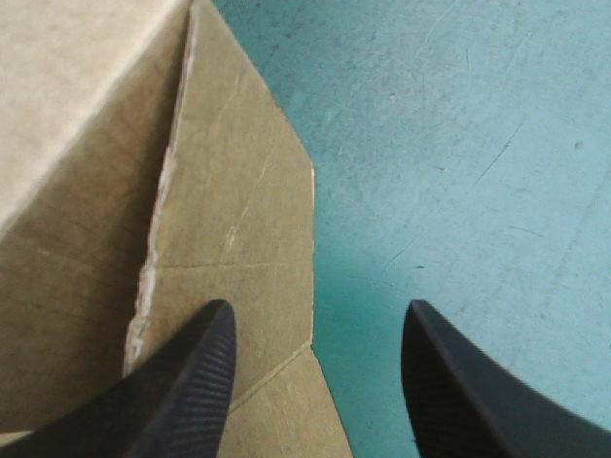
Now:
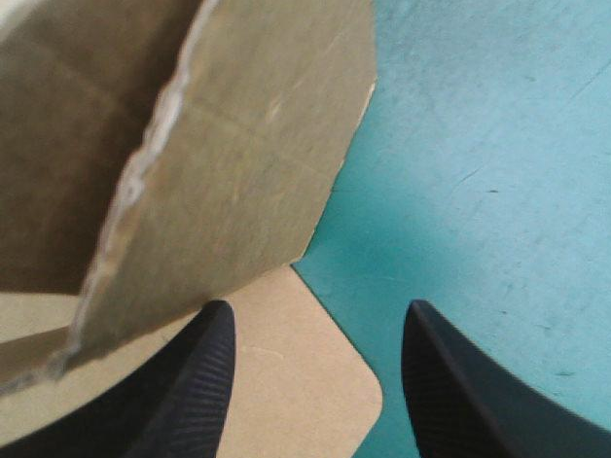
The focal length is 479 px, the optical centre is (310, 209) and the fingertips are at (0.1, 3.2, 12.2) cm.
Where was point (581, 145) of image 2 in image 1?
[488, 221]
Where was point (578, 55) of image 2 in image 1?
[476, 147]
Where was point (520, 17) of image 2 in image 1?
[426, 119]
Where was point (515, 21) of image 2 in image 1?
[422, 122]
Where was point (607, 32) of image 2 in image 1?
[498, 126]
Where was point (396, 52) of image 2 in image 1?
[327, 153]
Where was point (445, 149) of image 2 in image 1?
[375, 233]
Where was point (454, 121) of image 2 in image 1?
[381, 208]
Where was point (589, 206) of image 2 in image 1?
[501, 274]
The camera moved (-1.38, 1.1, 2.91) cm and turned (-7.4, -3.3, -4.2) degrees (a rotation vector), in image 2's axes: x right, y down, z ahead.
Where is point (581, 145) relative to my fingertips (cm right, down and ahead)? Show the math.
In image 1: (488, 221)
Lens distortion: small
Corrected for the turn = (488, 221) rotated by (7.4, 3.3, 4.2) degrees = (522, 173)
Parallax in x = 522 - 581 = -59 px
Pixels from centre = 522 - 310 = 212 px
Depth = (focal length * move right - pixels from centre * move ahead) / parallax = (479 * (-1.38) - 212 * 2.91) / (-59) = (-661.02 - 616.92) / (-59) = -1277.94 / (-59) = 21.7 cm
Right of the camera: about 12.1 cm
Down from the camera: about -2.9 cm
Offset = (right, down, depth) - fingertips = (12.1, -2.9, 21.7) - (0.1, 3.2, 12.2) = (12.0, -6.1, 9.5) cm
Between the fingers? no
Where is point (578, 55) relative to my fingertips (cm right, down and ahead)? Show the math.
In image 1: (476, 147)
Lens distortion: small
Corrected for the turn = (476, 147) rotated by (7.4, 3.3, 4.2) degrees = (519, 95)
Parallax in x = 519 - 578 = -59 px
Pixels from centre = 519 - 310 = 209 px
Depth = (focal length * move right - pixels from centre * move ahead) / parallax = (479 * (-1.38) - 209 * 2.91) / (-59) = (-661.02 - 608.19) / (-59) = -1269.21 / (-59) = 21.5 cm
Right of the camera: about 11.9 cm
Down from the camera: about -6.8 cm
Offset = (right, down, depth) - fingertips = (11.9, -6.8, 21.5) - (0.1, 3.2, 12.2) = (11.8, -10.0, 9.3) cm
Between the fingers? no
